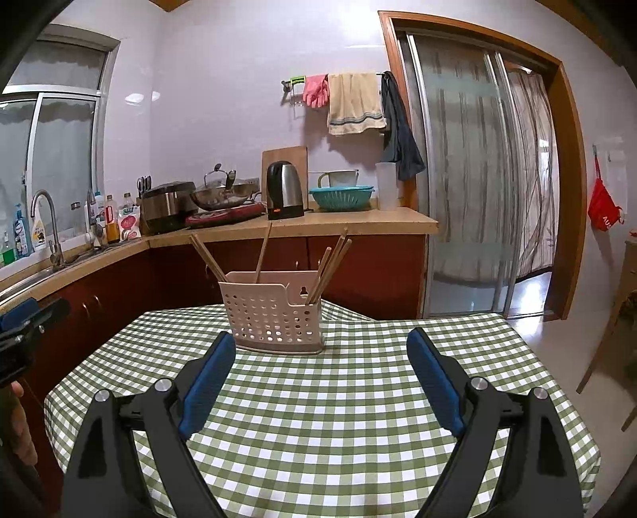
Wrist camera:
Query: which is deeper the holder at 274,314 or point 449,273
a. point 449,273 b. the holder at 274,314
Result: a
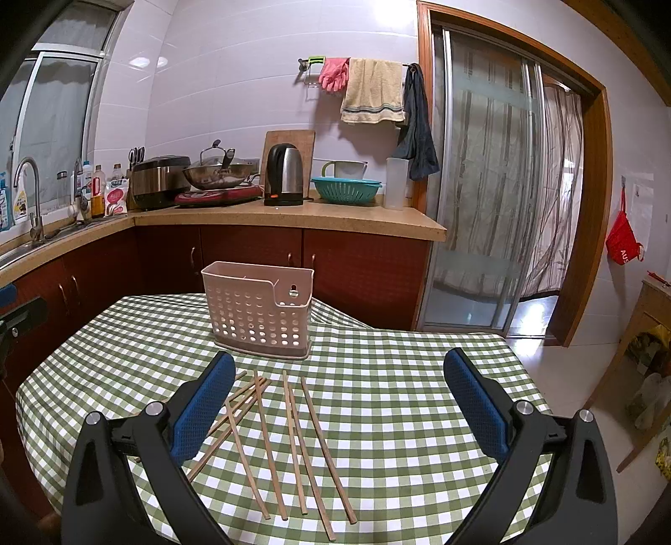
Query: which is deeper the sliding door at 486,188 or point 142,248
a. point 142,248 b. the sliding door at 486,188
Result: b
